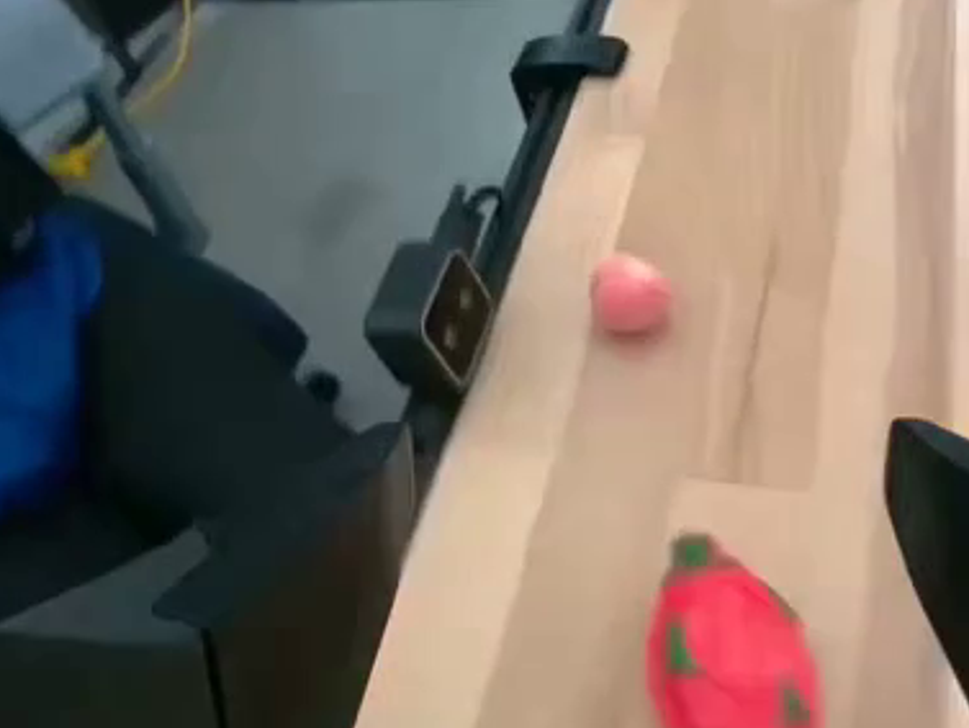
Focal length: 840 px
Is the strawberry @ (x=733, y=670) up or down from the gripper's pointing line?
Down
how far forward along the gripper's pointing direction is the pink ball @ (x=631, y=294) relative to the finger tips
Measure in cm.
21.3cm
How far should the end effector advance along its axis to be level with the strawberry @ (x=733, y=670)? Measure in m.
0.077m
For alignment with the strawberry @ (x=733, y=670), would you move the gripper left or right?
Right
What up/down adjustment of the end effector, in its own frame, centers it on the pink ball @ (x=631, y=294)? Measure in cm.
5.2cm down
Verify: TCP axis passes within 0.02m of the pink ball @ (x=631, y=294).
No
